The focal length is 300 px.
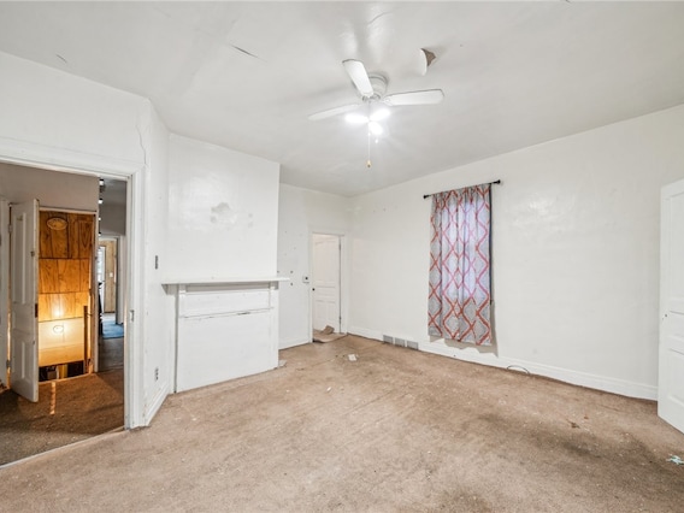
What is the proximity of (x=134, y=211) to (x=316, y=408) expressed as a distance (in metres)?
2.34

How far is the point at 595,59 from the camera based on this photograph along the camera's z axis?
2.06 m

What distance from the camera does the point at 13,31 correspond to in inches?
71.3

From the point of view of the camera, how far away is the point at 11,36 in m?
1.85

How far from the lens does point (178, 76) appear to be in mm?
2263

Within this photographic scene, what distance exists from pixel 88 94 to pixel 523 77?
327 centimetres

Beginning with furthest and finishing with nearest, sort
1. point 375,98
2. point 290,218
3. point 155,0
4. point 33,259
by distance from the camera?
point 290,218 > point 33,259 > point 375,98 > point 155,0

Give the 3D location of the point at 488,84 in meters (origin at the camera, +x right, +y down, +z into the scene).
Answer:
(1.14, -1.34, 2.34)

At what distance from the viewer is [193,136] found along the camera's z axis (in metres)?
3.31

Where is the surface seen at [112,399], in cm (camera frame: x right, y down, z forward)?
(-234, 146, 310)

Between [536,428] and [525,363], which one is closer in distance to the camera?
[536,428]

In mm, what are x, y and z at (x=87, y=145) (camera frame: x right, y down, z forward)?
(-1898, -832, 2261)

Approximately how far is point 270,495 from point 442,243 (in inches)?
142

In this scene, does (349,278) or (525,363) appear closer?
(525,363)

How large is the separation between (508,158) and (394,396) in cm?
320

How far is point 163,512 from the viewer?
164 centimetres

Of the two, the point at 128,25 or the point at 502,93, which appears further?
the point at 502,93

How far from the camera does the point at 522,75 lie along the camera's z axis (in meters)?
2.22

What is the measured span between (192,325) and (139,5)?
2.75 meters

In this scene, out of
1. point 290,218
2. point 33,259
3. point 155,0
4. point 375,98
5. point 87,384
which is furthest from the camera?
point 290,218

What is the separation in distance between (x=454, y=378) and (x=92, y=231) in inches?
203

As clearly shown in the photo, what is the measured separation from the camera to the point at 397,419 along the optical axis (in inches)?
103

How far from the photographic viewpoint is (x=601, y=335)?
123 inches
